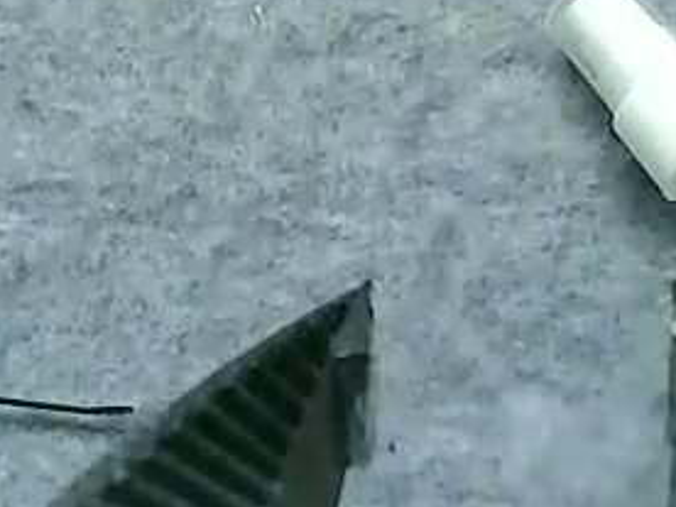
The distance from the camera to pixel (518, 155) is 20.8 cm.
Pixel (424, 89) has a depth from the camera of 21.4 cm.
The camera sees pixel (557, 94) at a depth of 20.9 cm.
Pixel (133, 69) sits 22.6 cm from the camera.
